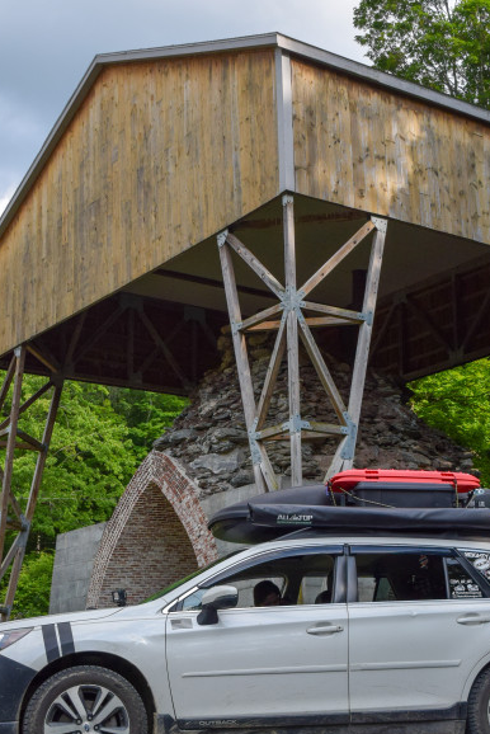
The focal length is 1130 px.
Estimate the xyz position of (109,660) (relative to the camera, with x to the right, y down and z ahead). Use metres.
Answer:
(-0.88, 1.92, 7.33)

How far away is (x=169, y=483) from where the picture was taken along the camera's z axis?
68.5 feet

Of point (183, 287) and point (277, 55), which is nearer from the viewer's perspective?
point (277, 55)

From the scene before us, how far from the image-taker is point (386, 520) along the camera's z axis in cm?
806

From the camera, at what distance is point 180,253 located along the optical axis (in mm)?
17399

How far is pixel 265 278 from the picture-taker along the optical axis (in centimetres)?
1545

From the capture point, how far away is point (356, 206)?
15848mm

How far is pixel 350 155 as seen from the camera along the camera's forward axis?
16.0m

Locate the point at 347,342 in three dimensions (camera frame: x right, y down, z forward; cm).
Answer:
(227, -55, 2529)

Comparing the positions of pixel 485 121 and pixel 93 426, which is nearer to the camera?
pixel 485 121

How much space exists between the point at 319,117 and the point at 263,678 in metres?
9.93

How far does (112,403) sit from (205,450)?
1052 inches

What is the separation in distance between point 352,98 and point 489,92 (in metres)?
17.3

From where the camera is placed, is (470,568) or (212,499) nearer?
(470,568)

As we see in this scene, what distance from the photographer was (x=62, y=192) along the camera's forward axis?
69.8 feet

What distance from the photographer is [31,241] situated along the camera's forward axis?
2218 cm

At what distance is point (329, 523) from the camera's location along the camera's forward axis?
8.09 m

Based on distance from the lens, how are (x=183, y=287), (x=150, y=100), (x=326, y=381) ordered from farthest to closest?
(x=183, y=287), (x=150, y=100), (x=326, y=381)

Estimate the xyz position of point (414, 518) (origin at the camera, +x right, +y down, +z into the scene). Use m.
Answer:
(1.21, 1.09, 8.08)

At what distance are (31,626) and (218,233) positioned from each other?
9.87 m

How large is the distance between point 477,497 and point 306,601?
5.24ft

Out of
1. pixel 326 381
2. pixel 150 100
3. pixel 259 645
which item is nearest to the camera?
pixel 259 645

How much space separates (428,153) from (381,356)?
9917 mm
